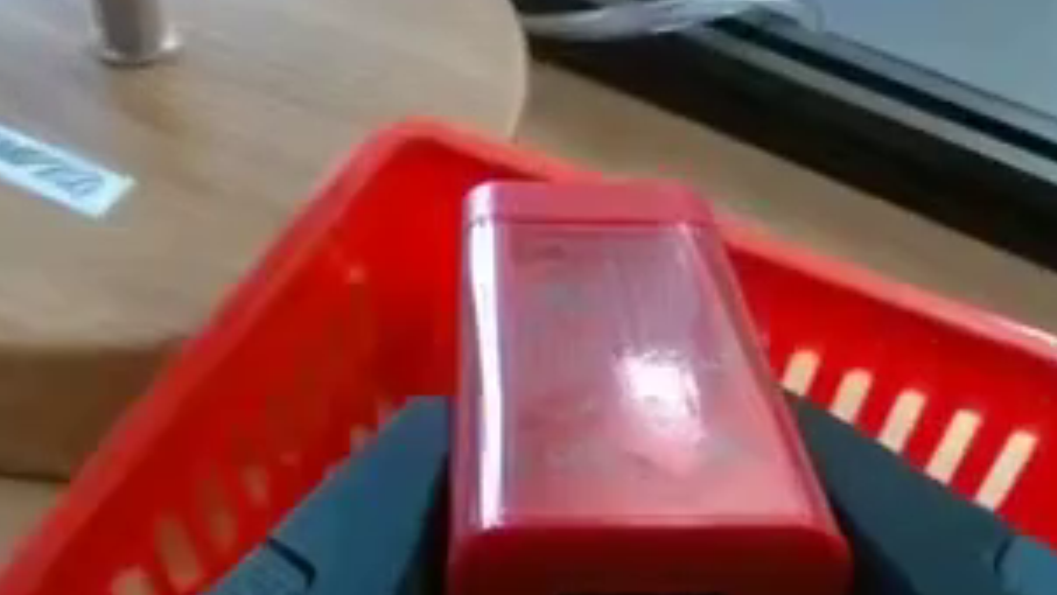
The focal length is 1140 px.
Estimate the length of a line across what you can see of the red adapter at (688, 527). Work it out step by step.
Actual size ≈ 2.6 cm
Opposite edges: (450, 524), (842, 529)
Size in pixels = √((842 − 450)² + (529 − 524)²) = 392 px
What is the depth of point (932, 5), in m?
1.896
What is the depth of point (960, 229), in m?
0.233
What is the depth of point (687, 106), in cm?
25.0
